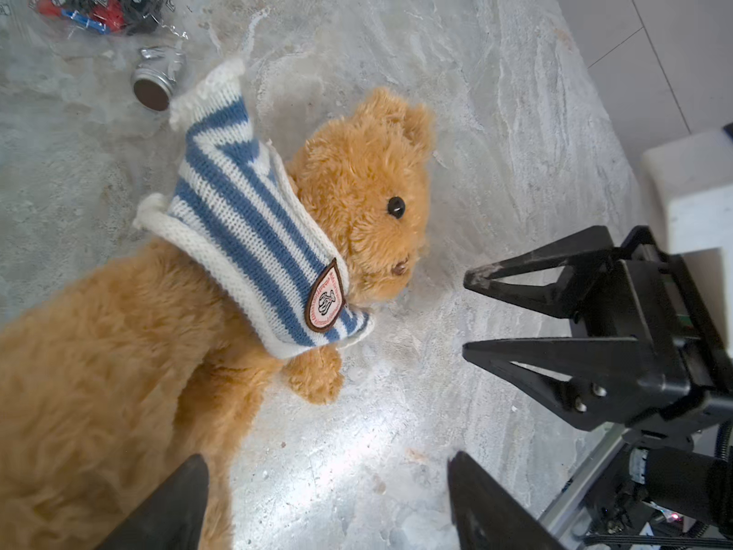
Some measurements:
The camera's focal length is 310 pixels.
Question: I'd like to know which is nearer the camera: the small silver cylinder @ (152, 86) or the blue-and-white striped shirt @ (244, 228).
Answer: The blue-and-white striped shirt

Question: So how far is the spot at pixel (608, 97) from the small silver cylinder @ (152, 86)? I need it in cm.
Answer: 65.9 centimetres

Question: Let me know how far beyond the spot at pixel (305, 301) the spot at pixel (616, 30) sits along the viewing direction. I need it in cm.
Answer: 37.6 centimetres

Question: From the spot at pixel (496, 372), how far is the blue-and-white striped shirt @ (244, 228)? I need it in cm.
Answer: 16.4 centimetres

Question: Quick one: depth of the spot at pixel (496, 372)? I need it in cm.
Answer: 19.4 centimetres

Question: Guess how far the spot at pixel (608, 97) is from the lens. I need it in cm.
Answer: 56.7 centimetres

